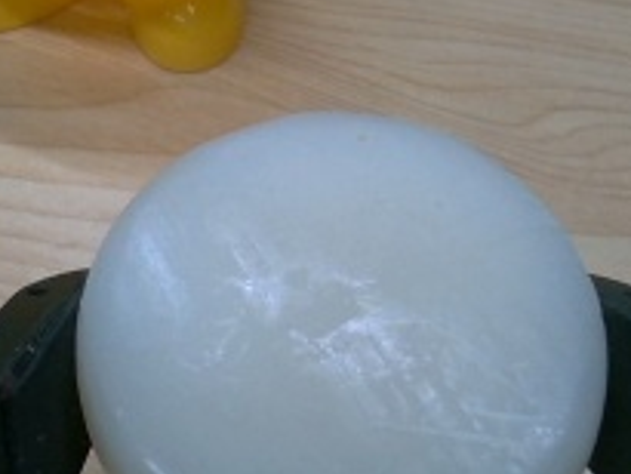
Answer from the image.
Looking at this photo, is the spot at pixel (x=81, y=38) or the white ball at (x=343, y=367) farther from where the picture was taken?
The spot at pixel (x=81, y=38)
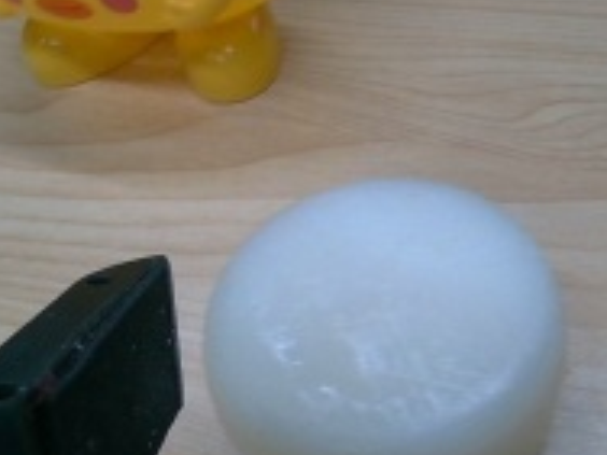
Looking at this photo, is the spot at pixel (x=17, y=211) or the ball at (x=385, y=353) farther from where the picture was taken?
The spot at pixel (x=17, y=211)
